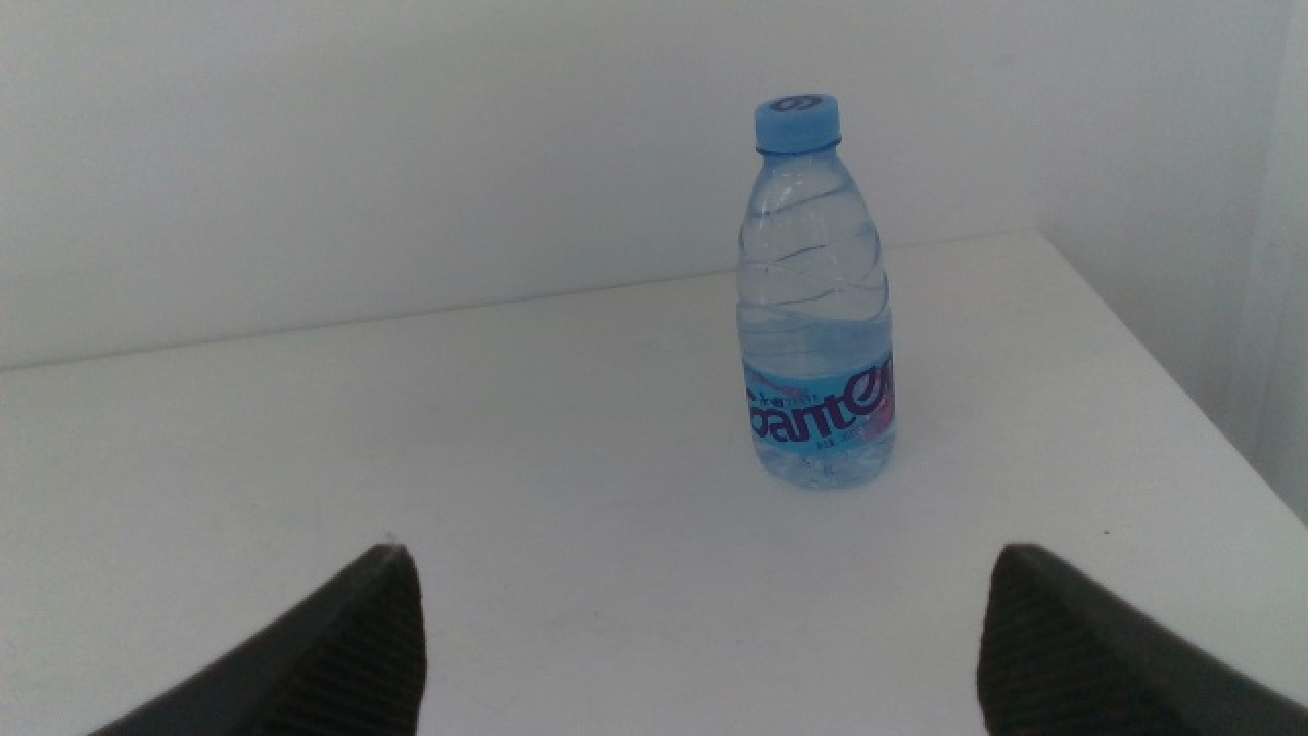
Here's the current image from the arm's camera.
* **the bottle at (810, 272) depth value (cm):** 36.5
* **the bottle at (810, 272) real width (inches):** 2.4
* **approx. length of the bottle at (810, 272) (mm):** 165
